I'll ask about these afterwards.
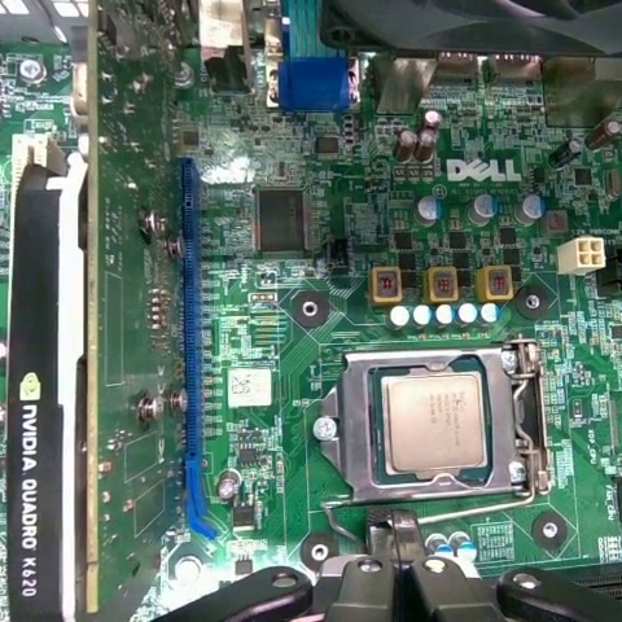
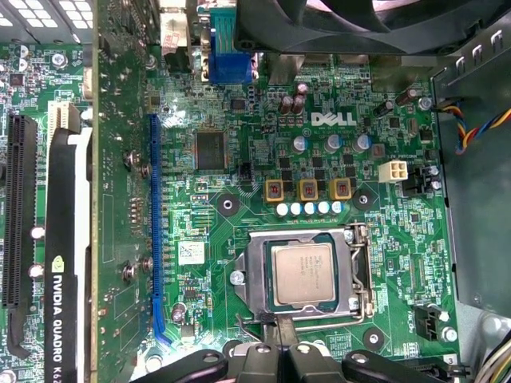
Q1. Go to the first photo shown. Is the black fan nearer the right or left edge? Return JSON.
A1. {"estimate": "right"}

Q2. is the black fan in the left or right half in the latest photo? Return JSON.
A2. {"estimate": "right"}

